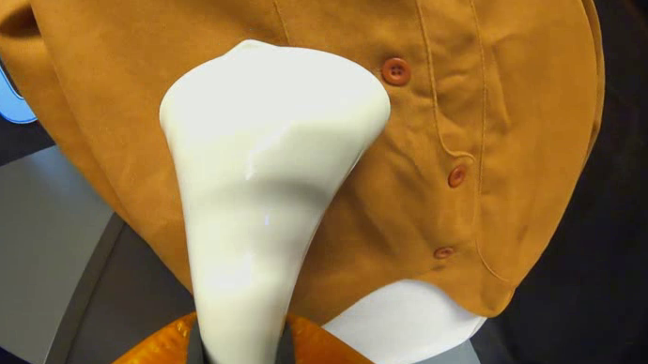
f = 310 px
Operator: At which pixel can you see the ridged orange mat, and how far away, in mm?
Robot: I can't spot any ridged orange mat.
